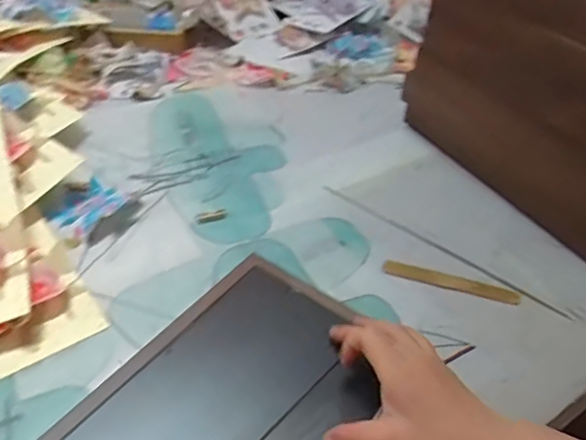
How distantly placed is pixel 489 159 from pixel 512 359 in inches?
10.74

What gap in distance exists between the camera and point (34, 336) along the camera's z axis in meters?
0.529

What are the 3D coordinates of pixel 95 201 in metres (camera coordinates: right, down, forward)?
(-0.232, -0.021, 0.667)

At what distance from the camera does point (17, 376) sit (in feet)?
1.626

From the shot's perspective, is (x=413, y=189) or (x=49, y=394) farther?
(x=413, y=189)

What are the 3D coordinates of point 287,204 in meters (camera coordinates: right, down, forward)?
(-0.006, -0.019, 0.691)

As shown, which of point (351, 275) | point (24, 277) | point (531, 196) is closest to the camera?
point (24, 277)

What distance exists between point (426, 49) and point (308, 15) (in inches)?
16.92

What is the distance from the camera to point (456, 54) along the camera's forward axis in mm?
687

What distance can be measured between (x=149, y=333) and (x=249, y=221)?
18.4 cm

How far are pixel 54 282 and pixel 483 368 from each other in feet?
1.423

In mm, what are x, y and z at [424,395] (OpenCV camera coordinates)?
(94, 125, 401)

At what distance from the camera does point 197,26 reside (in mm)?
1049

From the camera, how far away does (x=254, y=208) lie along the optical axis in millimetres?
681

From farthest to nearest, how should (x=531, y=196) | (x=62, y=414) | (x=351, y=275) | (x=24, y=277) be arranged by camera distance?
(x=531, y=196), (x=351, y=275), (x=24, y=277), (x=62, y=414)

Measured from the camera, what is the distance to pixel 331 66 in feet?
3.182

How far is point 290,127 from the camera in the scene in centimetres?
81.2

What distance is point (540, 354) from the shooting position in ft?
1.769

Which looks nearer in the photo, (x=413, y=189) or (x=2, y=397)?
(x=2, y=397)

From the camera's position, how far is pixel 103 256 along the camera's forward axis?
605mm

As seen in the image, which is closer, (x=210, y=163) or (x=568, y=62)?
(x=568, y=62)

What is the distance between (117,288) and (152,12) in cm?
65.1

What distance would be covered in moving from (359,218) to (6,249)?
0.387m
